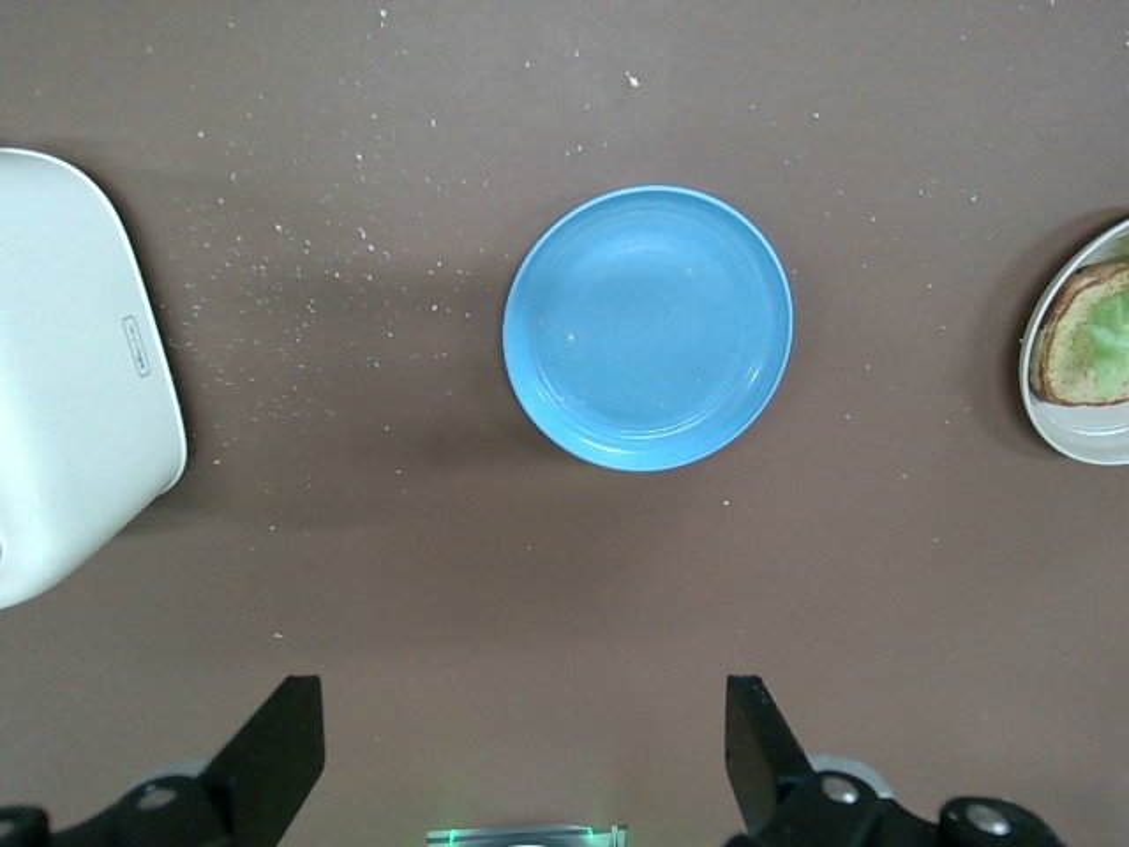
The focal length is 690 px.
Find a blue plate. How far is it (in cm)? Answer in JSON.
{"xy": [648, 327], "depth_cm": 48.2}
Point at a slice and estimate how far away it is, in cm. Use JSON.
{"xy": [1080, 360], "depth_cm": 49.3}
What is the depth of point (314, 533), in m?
0.53
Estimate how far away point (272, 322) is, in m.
0.47
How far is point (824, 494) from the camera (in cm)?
55.3
